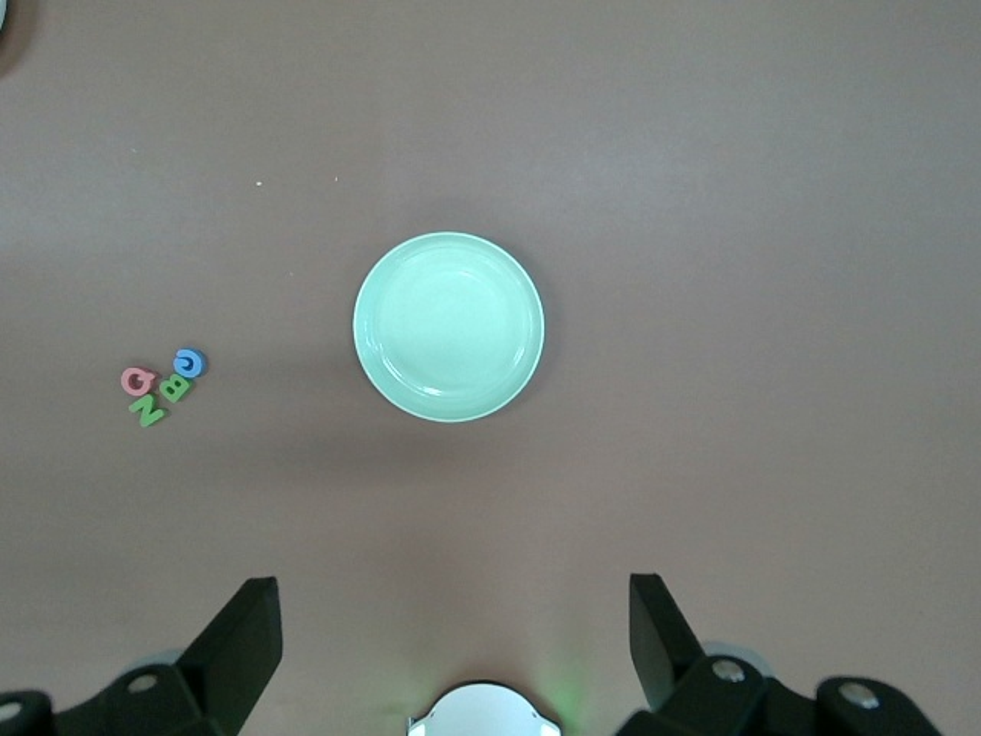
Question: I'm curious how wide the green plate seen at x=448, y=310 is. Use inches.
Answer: about 7.7 inches

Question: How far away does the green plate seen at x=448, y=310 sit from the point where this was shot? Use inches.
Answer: about 25.0 inches

